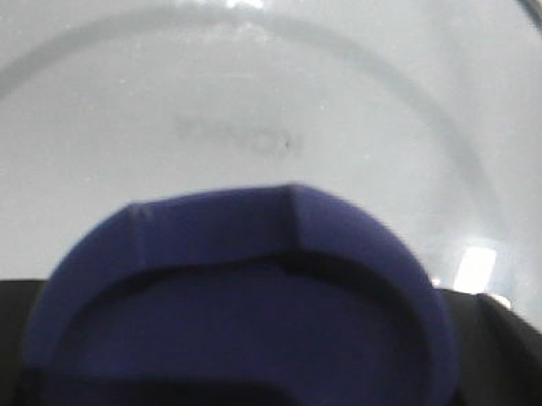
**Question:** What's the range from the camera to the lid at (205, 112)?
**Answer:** 0.176 m.

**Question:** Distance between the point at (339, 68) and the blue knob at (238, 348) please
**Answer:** 0.111 m.

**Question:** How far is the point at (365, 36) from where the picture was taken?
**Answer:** 0.176 m.

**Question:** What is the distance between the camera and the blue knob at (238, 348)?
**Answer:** 0.082 m.

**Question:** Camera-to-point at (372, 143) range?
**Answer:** 0.182 m.

